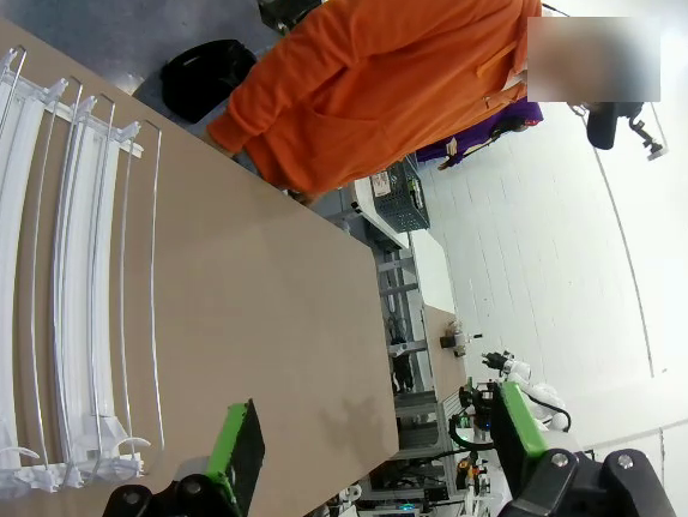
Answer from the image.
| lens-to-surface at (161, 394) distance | 1.5ft |
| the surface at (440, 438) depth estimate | 8.3ft |
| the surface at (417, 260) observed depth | 8.8ft |
